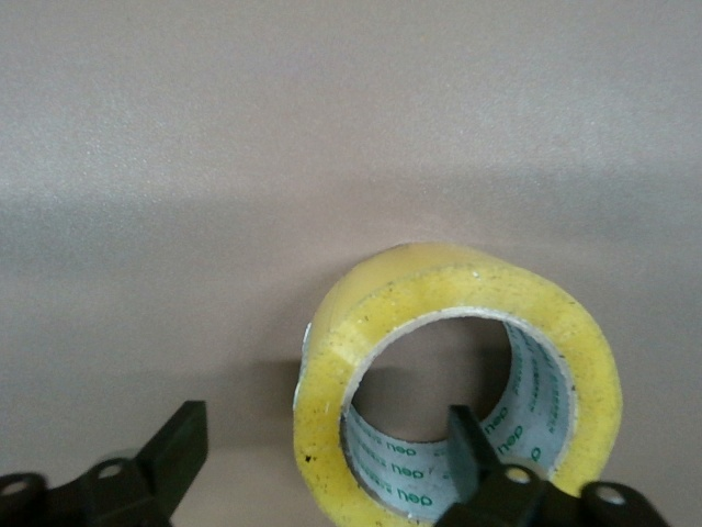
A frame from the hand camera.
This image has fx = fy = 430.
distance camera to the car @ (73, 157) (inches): Not in frame.
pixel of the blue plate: Not in frame.
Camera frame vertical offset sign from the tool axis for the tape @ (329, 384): up
